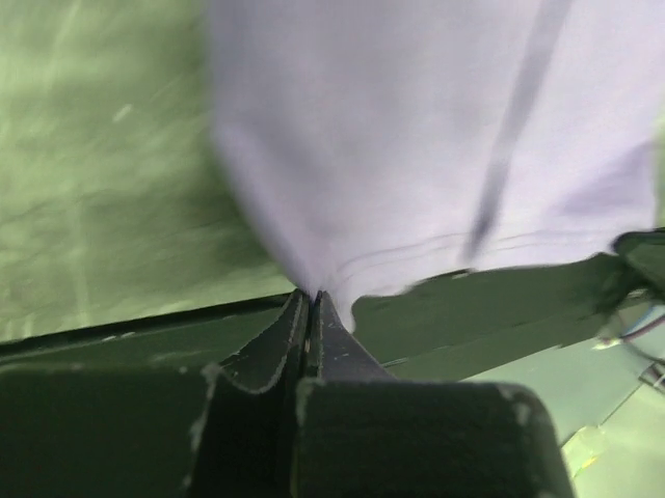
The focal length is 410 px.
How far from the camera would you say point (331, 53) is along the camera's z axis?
12.8 cm

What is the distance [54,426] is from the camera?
31 mm

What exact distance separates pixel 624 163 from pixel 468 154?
112 mm

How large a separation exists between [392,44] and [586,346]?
423 mm

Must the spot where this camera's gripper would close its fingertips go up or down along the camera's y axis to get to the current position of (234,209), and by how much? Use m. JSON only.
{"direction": "up", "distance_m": 0.033}

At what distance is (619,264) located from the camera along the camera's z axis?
1.081ft

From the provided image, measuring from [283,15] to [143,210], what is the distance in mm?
75

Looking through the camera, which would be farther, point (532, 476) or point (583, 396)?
point (583, 396)

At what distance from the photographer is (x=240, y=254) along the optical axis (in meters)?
0.161

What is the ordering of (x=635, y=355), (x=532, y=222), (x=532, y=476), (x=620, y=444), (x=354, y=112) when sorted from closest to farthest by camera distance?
(x=532, y=476)
(x=354, y=112)
(x=532, y=222)
(x=635, y=355)
(x=620, y=444)

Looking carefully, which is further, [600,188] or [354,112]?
[600,188]

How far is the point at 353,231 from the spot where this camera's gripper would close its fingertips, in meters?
0.041

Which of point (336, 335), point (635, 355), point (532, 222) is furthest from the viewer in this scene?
point (635, 355)

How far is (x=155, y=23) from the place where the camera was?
0.346ft

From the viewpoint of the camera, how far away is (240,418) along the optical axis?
0.150 ft

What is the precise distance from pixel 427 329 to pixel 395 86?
15.9 centimetres

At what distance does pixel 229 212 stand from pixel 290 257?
0.114 ft

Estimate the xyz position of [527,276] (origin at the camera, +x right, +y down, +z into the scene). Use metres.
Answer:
(0.132, 0.017, 0.272)

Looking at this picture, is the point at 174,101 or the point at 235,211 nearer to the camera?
the point at 174,101

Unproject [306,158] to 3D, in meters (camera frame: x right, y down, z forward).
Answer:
(-0.009, -0.034, 0.148)

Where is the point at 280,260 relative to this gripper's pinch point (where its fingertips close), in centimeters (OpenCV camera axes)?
(-1.5, -1.4, 2.1)

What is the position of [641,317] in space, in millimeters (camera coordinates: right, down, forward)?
(335, 72, 433)

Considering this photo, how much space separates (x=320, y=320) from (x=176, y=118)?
0.074 m

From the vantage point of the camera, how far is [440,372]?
29.7cm

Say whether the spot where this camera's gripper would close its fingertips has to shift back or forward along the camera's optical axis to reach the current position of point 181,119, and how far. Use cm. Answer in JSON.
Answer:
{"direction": "back", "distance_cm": 2.7}

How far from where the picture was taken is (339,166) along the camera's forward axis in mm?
155

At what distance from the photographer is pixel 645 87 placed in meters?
0.194
